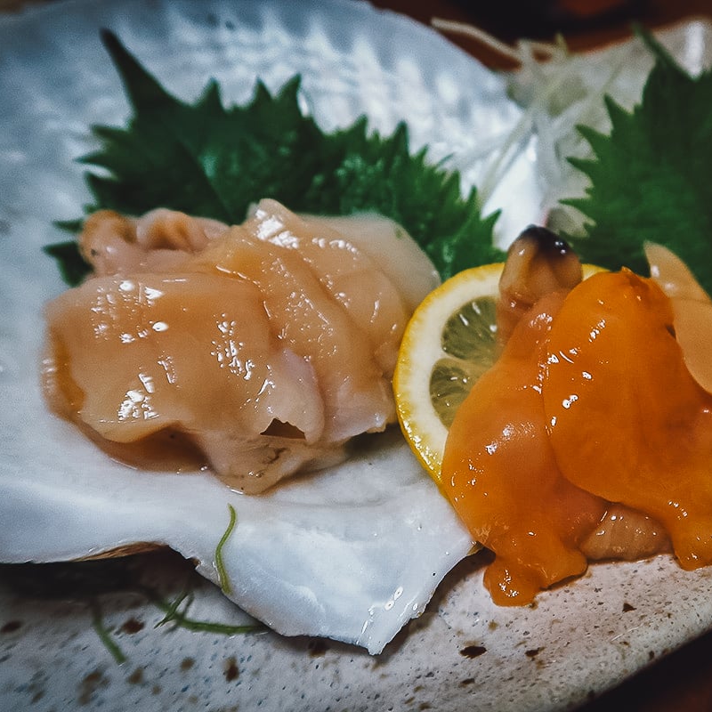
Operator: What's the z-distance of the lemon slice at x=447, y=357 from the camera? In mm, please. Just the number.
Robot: 144
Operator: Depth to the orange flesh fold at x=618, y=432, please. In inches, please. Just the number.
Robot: 5.1
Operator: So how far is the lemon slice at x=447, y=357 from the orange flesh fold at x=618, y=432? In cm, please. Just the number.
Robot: 3.4
